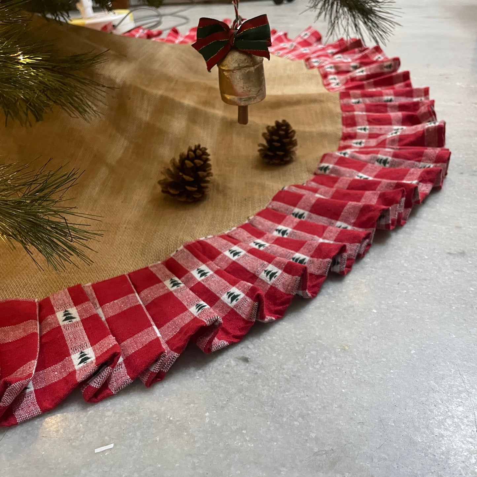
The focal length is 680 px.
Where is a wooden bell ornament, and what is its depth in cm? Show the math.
Location: (241, 81)
Endpoints: (238, 50), (245, 123)
Span in pixels = √((245 - 238)² + (123 - 50)²) = 73 px
True span ≈ 7.0 cm
Depth = focal length × true span / span in pixels = 680 × 7.0 / 73 = 65.2 cm
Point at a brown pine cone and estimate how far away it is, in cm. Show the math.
Location: (188, 175)
Endpoints: (172, 196), (206, 148)
Span in pixels = √((206 - 172)² + (196 - 148)²) = 59 px
True span ≈ 6.4 cm
Depth = focal length × true span / span in pixels = 680 × 6.4 / 59 = 73.8 cm
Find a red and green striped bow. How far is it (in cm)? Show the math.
Location: (232, 37)
Endpoints: (192, 45), (269, 35)
Span in pixels = √((269 - 192)² + (45 - 35)²) = 78 px
True span ≈ 7.2 cm
Depth = focal length × true span / span in pixels = 680 × 7.2 / 78 = 62.8 cm
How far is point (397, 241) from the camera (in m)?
0.678
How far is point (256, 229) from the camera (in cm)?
70.7
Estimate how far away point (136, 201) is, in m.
0.752
